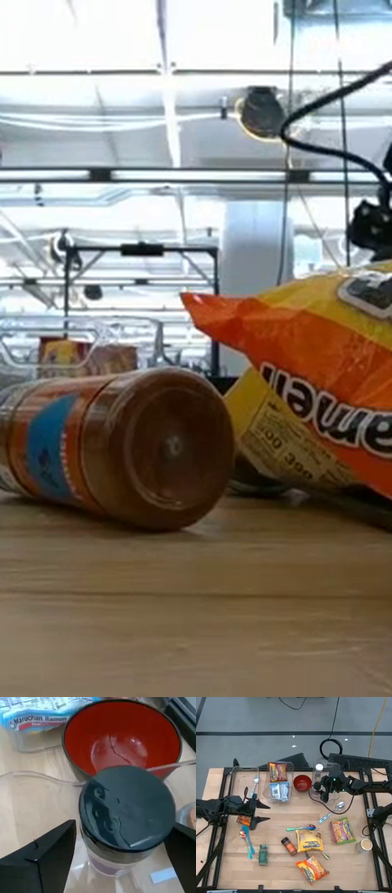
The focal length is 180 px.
Q: you're the gripper. is the black-capped jar near [125, 819] less than 5 centimetres from your fingertips?
A: yes
